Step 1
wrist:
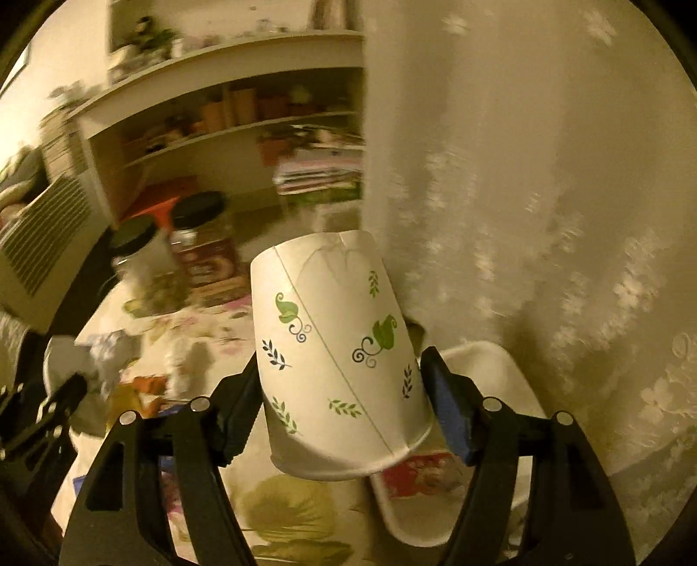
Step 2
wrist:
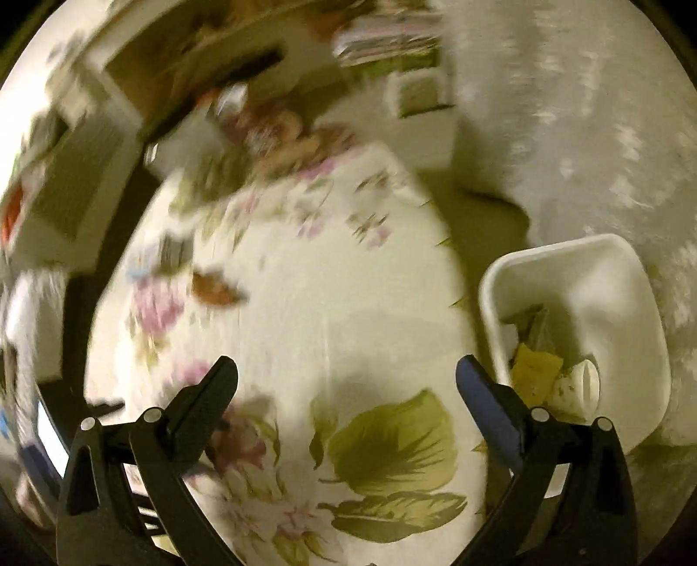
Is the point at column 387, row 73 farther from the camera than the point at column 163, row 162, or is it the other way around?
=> the point at column 387, row 73
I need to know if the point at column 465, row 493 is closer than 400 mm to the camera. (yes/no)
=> yes
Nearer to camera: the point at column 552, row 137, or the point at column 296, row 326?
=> the point at column 296, row 326
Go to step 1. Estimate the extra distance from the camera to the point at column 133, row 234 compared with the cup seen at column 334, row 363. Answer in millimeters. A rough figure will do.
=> 219 mm
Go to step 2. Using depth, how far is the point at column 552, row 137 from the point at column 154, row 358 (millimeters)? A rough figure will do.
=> 656 mm
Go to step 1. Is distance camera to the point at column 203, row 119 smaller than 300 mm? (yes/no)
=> no
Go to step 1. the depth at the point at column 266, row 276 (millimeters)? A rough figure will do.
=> 100 mm
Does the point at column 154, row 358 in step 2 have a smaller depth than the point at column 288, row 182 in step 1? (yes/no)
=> yes
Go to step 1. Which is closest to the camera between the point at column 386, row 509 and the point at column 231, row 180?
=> the point at column 386, row 509
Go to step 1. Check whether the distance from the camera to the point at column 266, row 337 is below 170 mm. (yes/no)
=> yes
